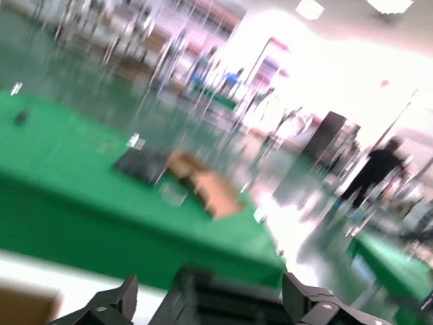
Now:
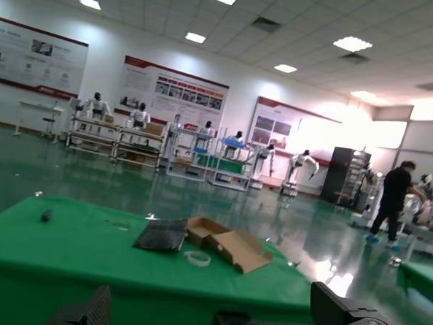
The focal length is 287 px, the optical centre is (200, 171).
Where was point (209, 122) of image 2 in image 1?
[215, 47]
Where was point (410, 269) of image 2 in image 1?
[360, 244]
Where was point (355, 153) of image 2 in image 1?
[346, 123]
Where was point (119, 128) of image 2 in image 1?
[117, 31]
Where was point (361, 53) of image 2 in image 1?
[393, 17]
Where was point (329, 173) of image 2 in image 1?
[315, 135]
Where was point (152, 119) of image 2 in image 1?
[155, 28]
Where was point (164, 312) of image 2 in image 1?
[129, 240]
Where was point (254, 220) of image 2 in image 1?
[233, 163]
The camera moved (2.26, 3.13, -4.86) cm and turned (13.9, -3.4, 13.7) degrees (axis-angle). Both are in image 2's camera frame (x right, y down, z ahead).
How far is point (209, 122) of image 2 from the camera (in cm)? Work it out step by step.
Same point in image 1: (215, 47)
Lens distortion: small
With the camera's turn undone = (215, 47) rotated by (-13.9, 3.4, -13.7) degrees = (211, 120)
Parallax in x = 211 - 209 = 2 px, too small to triangulate
Depth by eye ~ 864.1 cm
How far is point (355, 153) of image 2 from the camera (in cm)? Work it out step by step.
Same point in image 1: (346, 123)
Lens distortion: small
With the camera's turn undone = (346, 123) rotated by (-13.9, 3.4, -13.7) degrees = (356, 157)
Parallax in y = 157 - 153 = 4 px, too small to triangulate
Depth by eye ~ 830.0 cm
